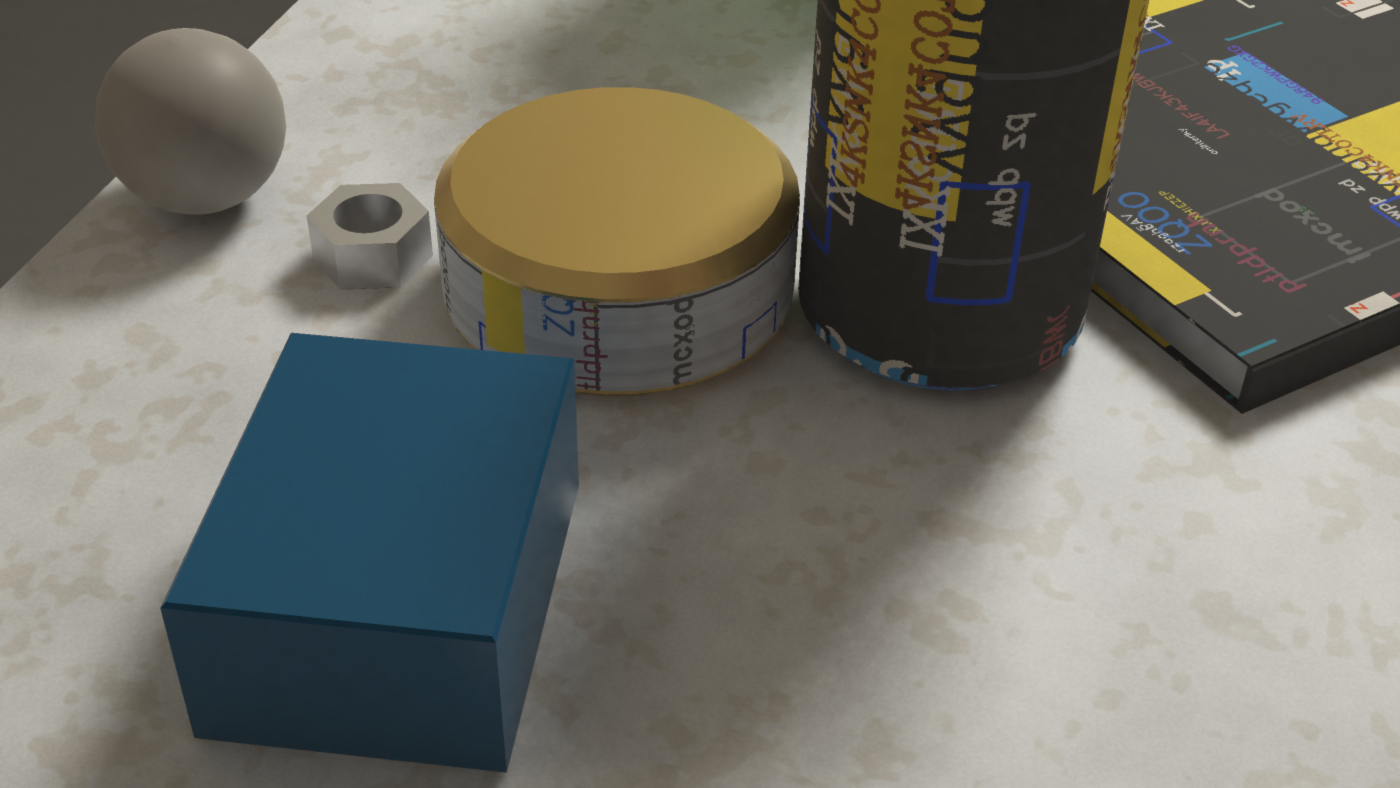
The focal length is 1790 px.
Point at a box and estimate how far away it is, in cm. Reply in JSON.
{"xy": [380, 553], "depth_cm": 31.8}
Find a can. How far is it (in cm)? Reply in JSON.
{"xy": [619, 237], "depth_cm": 39.6}
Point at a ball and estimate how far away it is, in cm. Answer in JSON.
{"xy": [190, 121], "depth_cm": 42.8}
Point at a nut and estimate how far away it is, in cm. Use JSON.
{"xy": [370, 236], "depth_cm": 43.1}
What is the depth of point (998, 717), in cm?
34.0
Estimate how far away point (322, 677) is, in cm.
31.5
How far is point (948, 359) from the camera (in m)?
0.398
